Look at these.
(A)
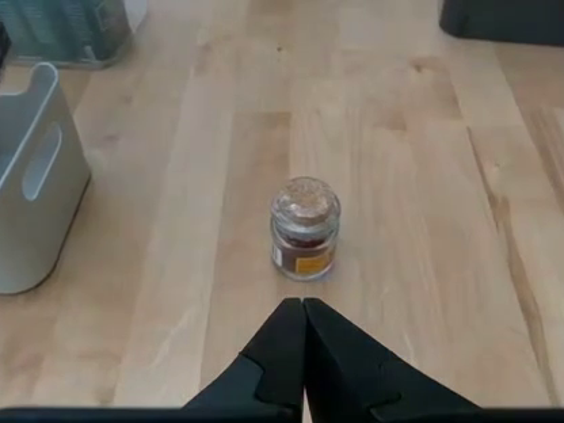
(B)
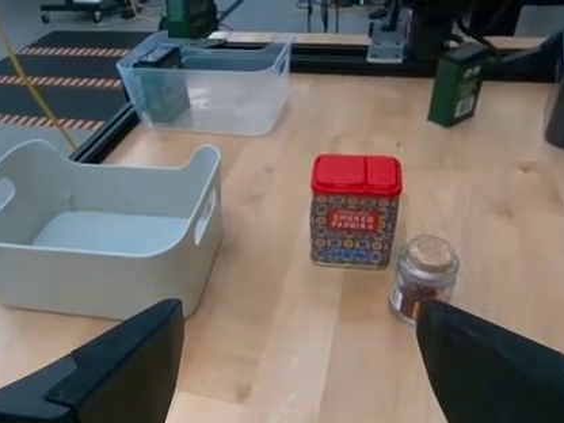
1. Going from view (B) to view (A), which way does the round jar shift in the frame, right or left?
left
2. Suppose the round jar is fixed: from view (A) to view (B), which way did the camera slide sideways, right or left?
left
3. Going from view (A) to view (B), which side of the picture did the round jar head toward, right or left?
right
